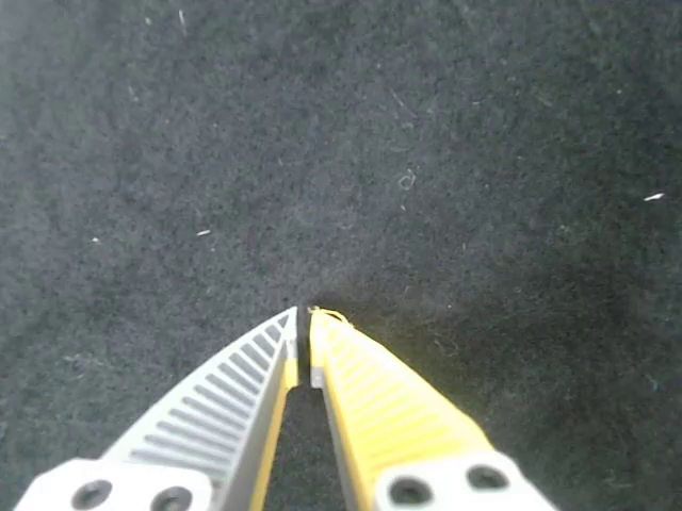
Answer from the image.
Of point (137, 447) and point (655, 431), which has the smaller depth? point (137, 447)
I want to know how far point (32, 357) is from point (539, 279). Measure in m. 0.137
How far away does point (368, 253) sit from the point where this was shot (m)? 0.128
